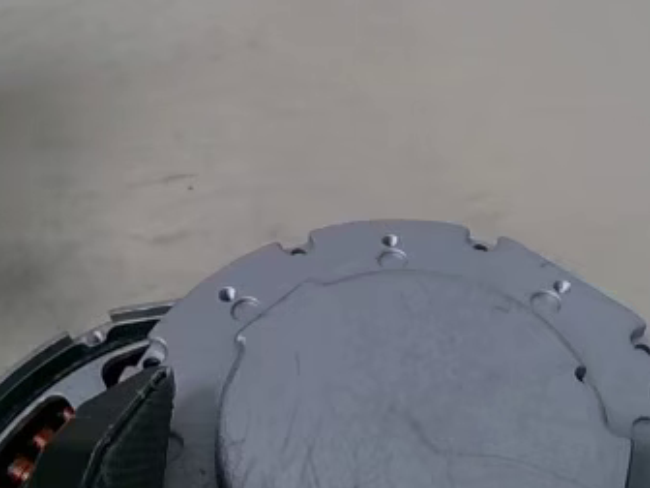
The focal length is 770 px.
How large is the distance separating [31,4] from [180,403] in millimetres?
211

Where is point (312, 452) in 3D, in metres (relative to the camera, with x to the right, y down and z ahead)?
(-0.002, 0.026, 0.095)

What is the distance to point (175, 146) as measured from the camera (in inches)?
8.15

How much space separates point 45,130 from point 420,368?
0.514ft

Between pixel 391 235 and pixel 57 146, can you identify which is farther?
pixel 57 146

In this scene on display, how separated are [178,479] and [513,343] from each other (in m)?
0.049

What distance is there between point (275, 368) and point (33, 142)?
142mm

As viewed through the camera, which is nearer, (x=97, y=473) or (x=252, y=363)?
(x=97, y=473)

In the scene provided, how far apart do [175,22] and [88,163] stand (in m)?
0.068

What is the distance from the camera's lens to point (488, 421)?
0.319ft

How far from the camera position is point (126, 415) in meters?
0.088

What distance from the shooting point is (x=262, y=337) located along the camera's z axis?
0.108m

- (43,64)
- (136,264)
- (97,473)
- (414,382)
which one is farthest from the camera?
(43,64)

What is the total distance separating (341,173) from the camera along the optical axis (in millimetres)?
191

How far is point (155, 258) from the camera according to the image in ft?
0.593

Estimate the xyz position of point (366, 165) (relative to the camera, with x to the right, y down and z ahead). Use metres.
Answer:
(0.010, -0.019, 0.192)

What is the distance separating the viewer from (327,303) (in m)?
0.112

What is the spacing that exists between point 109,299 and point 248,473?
9.1 centimetres

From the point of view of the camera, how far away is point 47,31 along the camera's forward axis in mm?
256

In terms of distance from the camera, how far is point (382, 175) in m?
0.189

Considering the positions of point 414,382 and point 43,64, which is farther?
point 43,64

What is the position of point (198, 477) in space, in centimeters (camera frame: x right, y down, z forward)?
(-1.6, 3.0, 9.8)

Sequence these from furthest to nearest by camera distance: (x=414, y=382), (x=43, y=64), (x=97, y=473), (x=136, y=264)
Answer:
(x=43, y=64)
(x=136, y=264)
(x=414, y=382)
(x=97, y=473)
